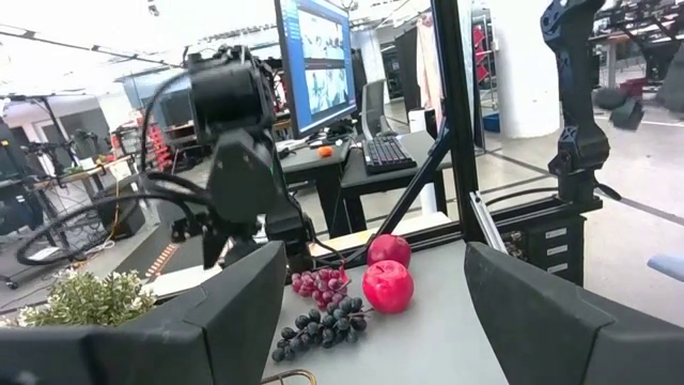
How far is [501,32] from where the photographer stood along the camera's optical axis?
3663 mm

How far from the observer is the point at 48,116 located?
396.8 centimetres

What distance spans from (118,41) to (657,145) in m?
5.859

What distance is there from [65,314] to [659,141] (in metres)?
4.294

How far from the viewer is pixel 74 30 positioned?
3921 millimetres

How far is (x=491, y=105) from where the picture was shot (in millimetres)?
4472

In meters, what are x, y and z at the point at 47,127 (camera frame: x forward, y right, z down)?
(3.981, -3.458, -0.788)

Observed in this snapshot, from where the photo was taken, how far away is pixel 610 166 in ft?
9.498

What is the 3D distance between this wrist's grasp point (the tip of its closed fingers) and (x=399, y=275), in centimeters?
44.7

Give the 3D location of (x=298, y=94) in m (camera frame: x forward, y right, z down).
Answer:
(0.915, -0.123, -0.267)

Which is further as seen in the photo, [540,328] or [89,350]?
[540,328]

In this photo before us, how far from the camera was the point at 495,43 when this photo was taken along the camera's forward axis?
12.284 ft

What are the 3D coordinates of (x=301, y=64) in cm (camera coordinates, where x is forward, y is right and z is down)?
(94.3, -11.8, -35.7)

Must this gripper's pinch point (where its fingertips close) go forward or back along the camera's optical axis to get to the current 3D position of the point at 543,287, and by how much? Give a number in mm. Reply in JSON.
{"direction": "back", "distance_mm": 36}

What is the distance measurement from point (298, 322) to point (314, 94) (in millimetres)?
708

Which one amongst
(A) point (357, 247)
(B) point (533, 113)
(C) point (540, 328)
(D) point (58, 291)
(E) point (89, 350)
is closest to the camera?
(E) point (89, 350)

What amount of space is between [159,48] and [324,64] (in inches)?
165.77

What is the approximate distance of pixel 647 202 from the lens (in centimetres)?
225.1

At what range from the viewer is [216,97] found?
1.149 feet

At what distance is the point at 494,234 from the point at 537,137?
402.1 centimetres

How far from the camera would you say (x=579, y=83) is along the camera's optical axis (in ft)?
1.980

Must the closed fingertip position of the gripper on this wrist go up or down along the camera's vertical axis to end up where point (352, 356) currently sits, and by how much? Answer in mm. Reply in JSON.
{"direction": "down", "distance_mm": 207}

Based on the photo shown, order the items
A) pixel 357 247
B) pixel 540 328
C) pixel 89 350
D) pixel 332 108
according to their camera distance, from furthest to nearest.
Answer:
pixel 332 108 → pixel 357 247 → pixel 540 328 → pixel 89 350

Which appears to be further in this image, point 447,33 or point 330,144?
point 330,144

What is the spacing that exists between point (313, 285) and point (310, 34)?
0.738 meters

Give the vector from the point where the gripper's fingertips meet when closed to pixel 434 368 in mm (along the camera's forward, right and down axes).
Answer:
(327, 103, 200)

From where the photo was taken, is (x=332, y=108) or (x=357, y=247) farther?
(x=332, y=108)
